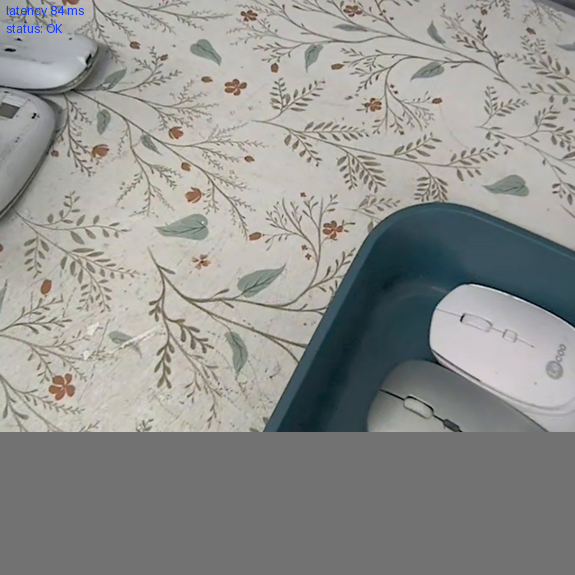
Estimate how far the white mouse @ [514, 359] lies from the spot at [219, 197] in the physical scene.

About 21.3 cm.

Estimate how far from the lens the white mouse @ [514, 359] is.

About 28.8 cm.

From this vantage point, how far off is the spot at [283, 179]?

About 40.2 cm.

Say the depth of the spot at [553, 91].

About 44.5 cm.

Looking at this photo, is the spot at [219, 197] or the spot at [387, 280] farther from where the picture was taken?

The spot at [219, 197].

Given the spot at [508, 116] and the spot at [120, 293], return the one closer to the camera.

The spot at [120, 293].

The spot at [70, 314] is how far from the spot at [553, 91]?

About 38.7 cm.

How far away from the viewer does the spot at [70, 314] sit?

About 34.9 cm.

